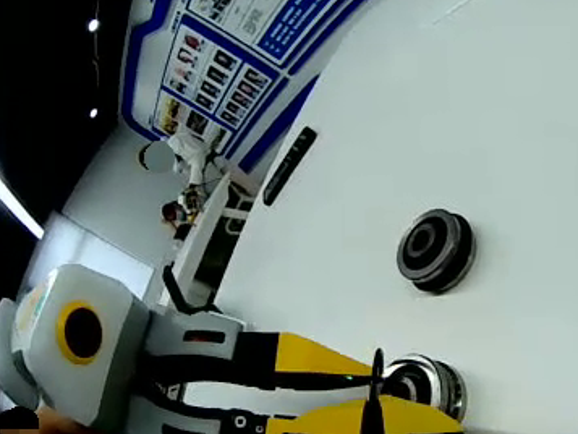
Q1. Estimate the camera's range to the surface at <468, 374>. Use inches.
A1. 4.8 in

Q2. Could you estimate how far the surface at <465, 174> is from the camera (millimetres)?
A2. 192 mm

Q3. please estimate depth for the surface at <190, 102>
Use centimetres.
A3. 340.6 cm

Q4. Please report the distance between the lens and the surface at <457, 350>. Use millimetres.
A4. 136 mm

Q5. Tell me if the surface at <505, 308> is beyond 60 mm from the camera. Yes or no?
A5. yes

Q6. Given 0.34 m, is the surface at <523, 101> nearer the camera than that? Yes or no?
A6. yes

